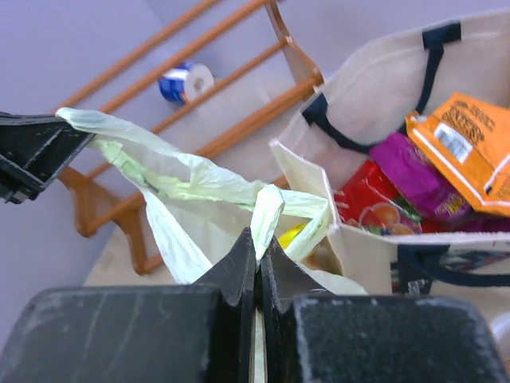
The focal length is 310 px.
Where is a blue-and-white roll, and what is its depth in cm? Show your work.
Location: (185, 81)
Edges: (162, 96), (208, 68)
Span in the image = sqrt((208 - 162)^2 + (96 - 68)^2) = 54 px
Physical span ≈ 13.8 cm
Depth = focal length * physical span / span in the image = 310 * 13.8 / 54 = 79.2 cm
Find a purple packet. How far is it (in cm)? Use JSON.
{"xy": [414, 182], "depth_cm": 37.1}
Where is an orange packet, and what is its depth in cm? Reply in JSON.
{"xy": [468, 148], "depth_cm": 30.8}
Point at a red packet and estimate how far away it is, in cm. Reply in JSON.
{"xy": [373, 201], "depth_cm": 44.3}
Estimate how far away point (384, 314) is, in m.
0.032
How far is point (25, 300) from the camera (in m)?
0.655
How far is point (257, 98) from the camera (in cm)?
69.0
